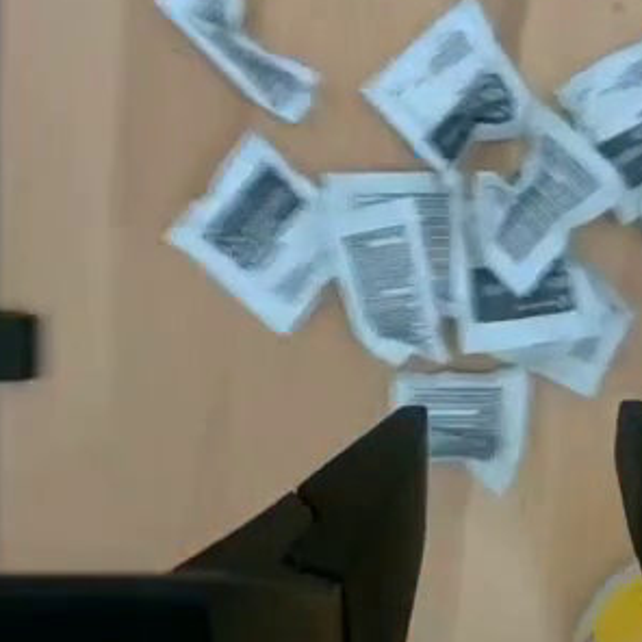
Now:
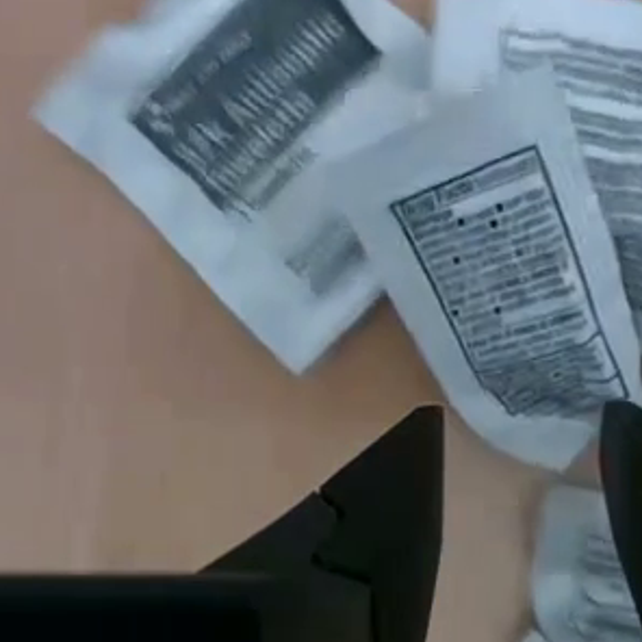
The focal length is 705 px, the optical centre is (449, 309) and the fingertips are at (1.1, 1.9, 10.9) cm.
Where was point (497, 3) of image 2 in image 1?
[349, 184]
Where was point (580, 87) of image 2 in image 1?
[387, 210]
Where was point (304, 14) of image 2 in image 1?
[271, 188]
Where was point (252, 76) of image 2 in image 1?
[253, 214]
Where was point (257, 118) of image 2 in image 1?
[255, 231]
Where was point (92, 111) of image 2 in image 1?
[188, 235]
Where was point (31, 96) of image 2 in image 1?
[161, 231]
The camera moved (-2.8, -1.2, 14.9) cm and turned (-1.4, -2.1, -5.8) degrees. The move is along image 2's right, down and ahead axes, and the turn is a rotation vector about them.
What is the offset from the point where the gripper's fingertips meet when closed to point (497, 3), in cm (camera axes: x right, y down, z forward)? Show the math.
Same point in image 1: (349, 184)
Lens distortion: small
Without the rotation = (349, 184) rotated by (1.4, 2.1, 5.8) degrees = (389, 159)
Parallax in y = 159 − 3 = 156 px
Pixels from centre = 159 − 309 = -150 px
Depth = (focal length × move down − pixels from centre × move ahead) / parallax = (705 × (-1.2) − (-150) × 14.9) / 156 = (-846 − (-2235)) / 156 = 1389 / 156 = 8.9 cm
Right of the camera = (x − centre x) × depth / focal length = (497 − 449) × 8.9 / 705 = 0.6 cm
Down from the camera = (y − centre y) × depth / focal length = (3 − 309) × 8.9 / 705 = -3.9 cm
From the fingertips = (right, down, depth) − fingertips = (0.6, -3.9, 8.9) − (1.1, 1.9, 10.9) = (-0.5, -5.8, -2.0) cm
Is that point where the fingertips would close? no
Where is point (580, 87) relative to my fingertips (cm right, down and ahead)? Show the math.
Same point in image 1: (387, 210)
Lens distortion: small
Without the rotation = (387, 210) rotated by (1.4, 2.1, 5.8) degrees = (424, 188)
Parallax in x = 424 − 580 = -156 px
Pixels from centre = 424 − 449 = -25 px
Depth = (focal length × move right − pixels from centre × move ahead) / parallax = (705 × (-2.8) − (-25) × 14.9) / (-156) = (-1974 − (-372.5)) / (-156) = -1601.5 / (-156) = 10.3 cm
Right of the camera = (x − centre x) × depth / focal length = (580 − 449) × 10.3 / 705 = 1.9 cm
Down from the camera = (y − centre y) × depth / focal length = (87 − 309) × 10.3 / 705 = -3.2 cm
From the fingertips = (right, down, depth) − fingertips = (1.9, -3.2, 10.3) − (1.1, 1.9, 10.9) = (0.8, -5.1, -0.6) cm
Is that point where the fingertips would close? no
